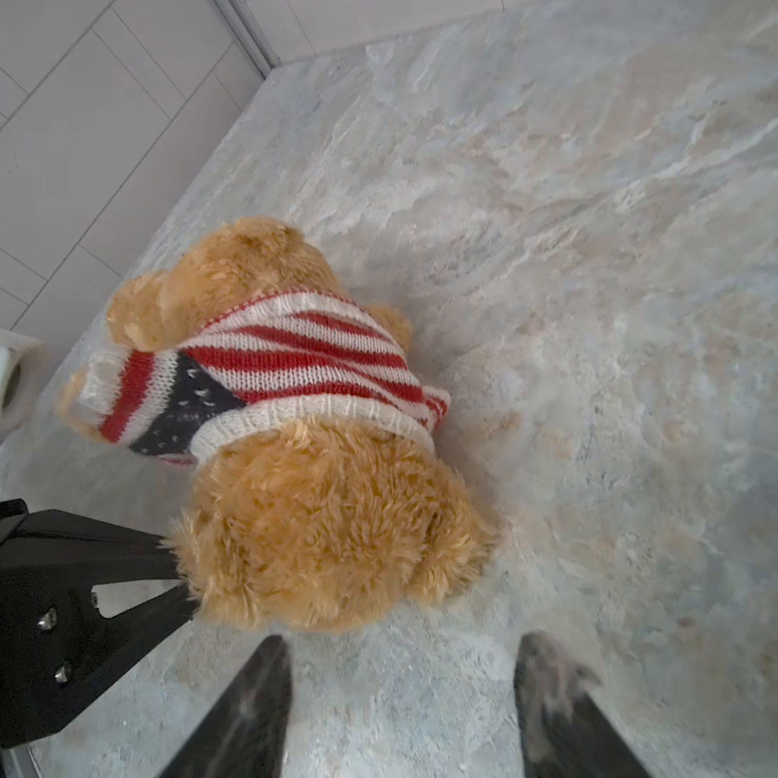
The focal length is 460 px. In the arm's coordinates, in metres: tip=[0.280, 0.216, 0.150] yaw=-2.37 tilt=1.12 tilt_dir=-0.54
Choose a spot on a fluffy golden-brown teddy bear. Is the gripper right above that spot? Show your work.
Fluffy golden-brown teddy bear: at (330, 525)
Spot straight below the gripper: (539, 696)
Error right in the picture ≈ -0.041 m
Error up in the picture ≈ 0.045 m
Picture right, in the arm's axes = (cos(yaw), sin(yaw)) = (cos(-2.37), sin(-2.37)) = (-0.717, -0.697)
Picture up, in the arm's axes = (-sin(yaw), cos(yaw)) = (0.697, -0.717)
Move = error right × picture right + error up × picture up = -0.041 × (-0.717, -0.697) + 0.045 × (0.697, -0.717) = (0.061, -0.004) m
Goal = tip + move = (0.280, 0.216) + (0.061, -0.004) = (0.341, 0.212) m
Distance to move = √(0.061² + (-0.004)²) = 0.061 m
Lined up (within 0.02 m)? 0.061 ≥ 0.02, so no
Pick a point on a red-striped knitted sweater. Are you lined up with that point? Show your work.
Red-striped knitted sweater: at (303, 362)
Spot straight below the gripper: (539, 696)
Error right in the picture ≈ -0.045 m
Error up in the picture ≈ 0.100 m
Picture right, in the arm's axes = (cos(yaw), sin(yaw)) = (cos(-2.37), sin(-2.37)) = (-0.717, -0.697)
Picture up, in the arm's axes = (-sin(yaw), cos(yaw)) = (0.697, -0.717)
Move = error right × picture right + error up × picture up = -0.045 × (-0.717, -0.697) + 0.100 × (0.697, -0.717) = (0.102, -0.040) m
Goal = tip + move = (0.280, 0.216) + (0.102, -0.040) = (0.382, 0.176) m
Distance to move = √(0.102² + (-0.040)²) = 0.110 m
Lined up (within 0.02 m)? 0.110 ≥ 0.02, so no
